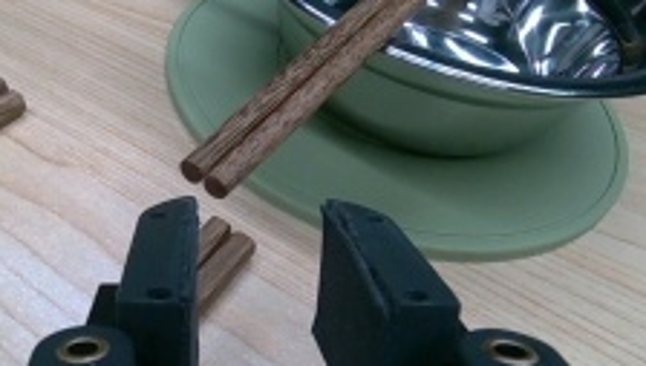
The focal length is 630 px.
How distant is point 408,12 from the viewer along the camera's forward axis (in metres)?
0.159

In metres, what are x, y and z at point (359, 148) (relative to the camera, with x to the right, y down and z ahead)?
(0.010, -0.010, 0.197)

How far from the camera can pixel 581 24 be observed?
22.9 cm

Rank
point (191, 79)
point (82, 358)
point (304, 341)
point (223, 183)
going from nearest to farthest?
1. point (82, 358)
2. point (223, 183)
3. point (304, 341)
4. point (191, 79)

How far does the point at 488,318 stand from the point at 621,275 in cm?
4.9

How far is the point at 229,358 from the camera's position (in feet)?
0.459

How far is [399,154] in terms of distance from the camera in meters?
0.199

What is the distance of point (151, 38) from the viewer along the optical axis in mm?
225

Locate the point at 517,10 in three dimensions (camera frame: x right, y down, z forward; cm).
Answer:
(6.6, -6.0, 24.1)

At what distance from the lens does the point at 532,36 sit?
237 millimetres

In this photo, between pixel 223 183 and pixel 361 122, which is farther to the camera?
pixel 361 122

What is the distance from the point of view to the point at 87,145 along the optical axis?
17.8 cm

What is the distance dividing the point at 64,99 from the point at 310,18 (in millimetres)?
85

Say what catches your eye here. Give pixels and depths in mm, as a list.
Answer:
- bowl (523, 18): 240 mm

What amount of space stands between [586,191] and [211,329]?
0.129 metres

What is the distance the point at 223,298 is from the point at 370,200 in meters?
0.055

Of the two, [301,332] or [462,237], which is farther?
[462,237]

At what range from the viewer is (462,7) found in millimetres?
246
